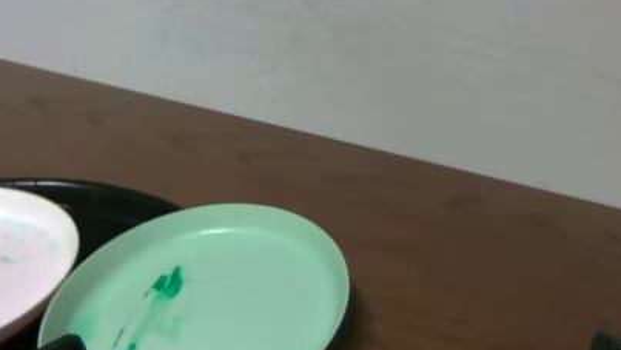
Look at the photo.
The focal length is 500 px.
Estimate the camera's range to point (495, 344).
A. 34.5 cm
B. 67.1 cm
A. 34.5 cm
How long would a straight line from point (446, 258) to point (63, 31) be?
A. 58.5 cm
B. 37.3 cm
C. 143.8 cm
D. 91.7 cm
A. 58.5 cm
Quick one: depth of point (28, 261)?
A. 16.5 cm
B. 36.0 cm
B. 36.0 cm
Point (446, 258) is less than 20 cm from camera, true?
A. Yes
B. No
B. No
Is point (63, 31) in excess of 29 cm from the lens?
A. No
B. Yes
B. Yes
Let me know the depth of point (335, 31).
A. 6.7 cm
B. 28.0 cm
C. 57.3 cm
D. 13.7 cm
C. 57.3 cm
